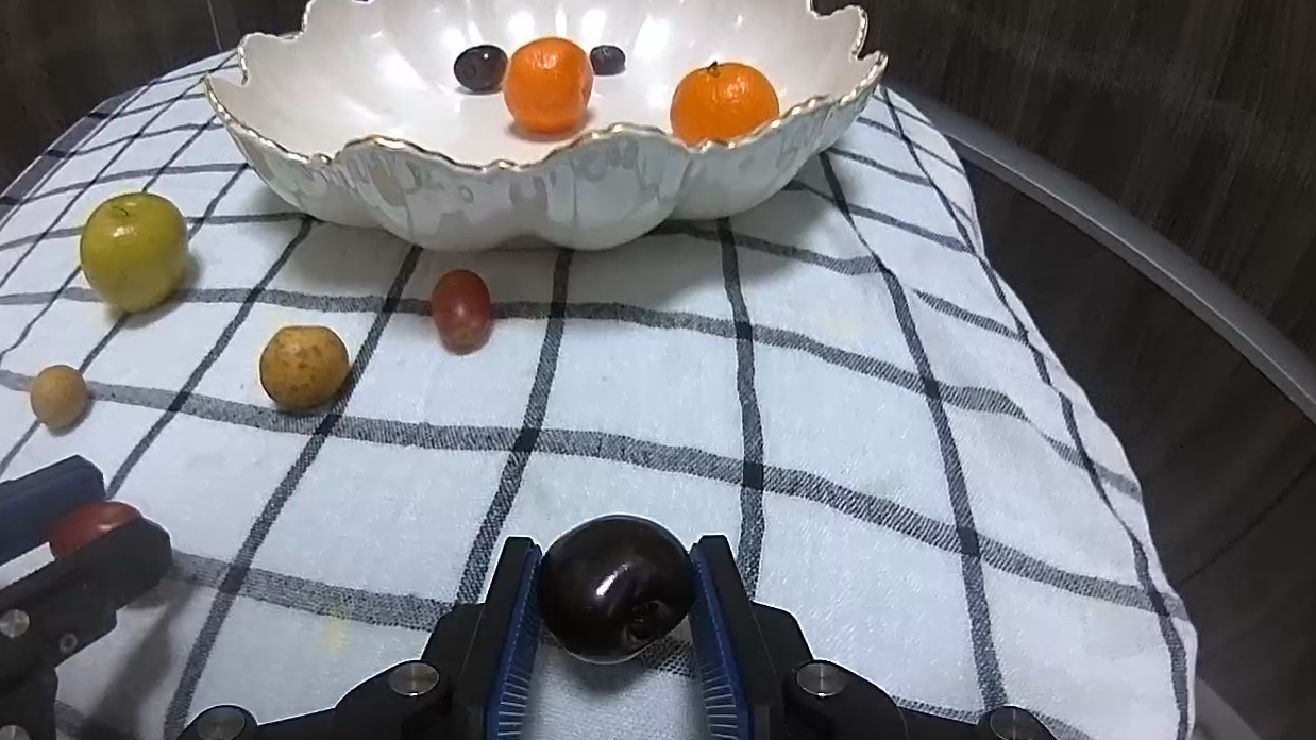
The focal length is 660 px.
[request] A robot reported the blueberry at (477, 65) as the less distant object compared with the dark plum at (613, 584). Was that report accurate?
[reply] No.
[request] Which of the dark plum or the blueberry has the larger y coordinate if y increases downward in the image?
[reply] The dark plum.
